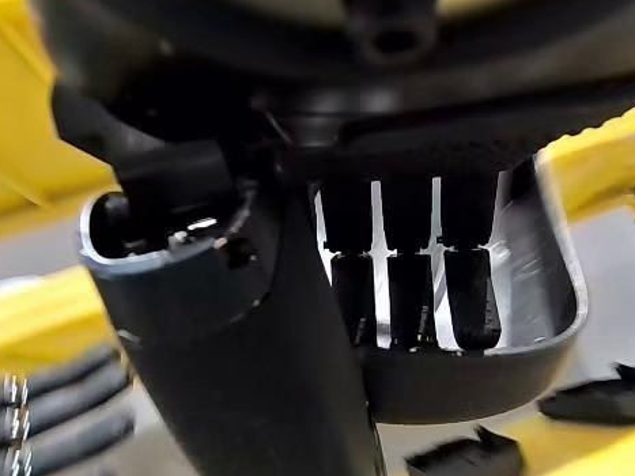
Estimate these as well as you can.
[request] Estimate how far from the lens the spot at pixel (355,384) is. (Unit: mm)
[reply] 82 mm.
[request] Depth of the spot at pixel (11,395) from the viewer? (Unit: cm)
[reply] 21.4 cm.
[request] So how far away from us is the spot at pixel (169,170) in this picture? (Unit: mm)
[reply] 62 mm.
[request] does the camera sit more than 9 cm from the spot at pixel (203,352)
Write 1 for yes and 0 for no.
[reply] 0
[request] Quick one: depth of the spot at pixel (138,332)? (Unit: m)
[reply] 0.065 m.
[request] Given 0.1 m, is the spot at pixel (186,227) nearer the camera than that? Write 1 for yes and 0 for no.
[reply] 1
